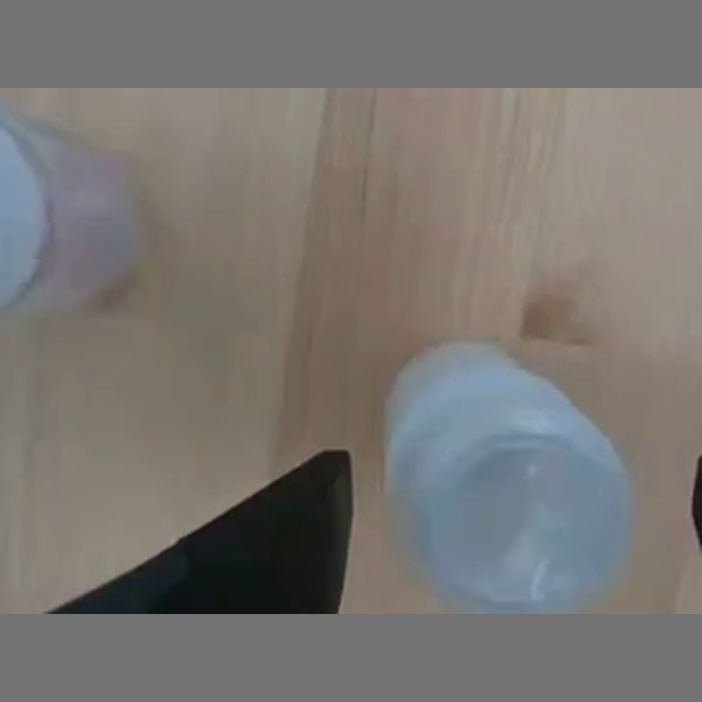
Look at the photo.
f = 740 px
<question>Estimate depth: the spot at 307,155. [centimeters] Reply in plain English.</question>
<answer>The picture puts the spot at 307,155 at a depth of 15 cm.</answer>
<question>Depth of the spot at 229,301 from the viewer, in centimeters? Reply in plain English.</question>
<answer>The distance between the camera and the spot at 229,301 comes out to 15 cm.</answer>
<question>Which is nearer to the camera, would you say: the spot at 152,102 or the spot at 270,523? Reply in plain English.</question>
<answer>Between the spot at 152,102 and the spot at 270,523, the one more in the foreground is the spot at 270,523.</answer>
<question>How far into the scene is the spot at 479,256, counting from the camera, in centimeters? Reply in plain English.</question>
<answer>The spot at 479,256 is at a depth of 15 cm.</answer>
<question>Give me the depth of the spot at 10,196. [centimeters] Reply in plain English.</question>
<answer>The depth at the spot at 10,196 is 10 cm.</answer>
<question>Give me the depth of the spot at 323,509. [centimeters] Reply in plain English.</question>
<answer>In camera coordinates, the spot at 323,509 has a depth of 10 cm.</answer>
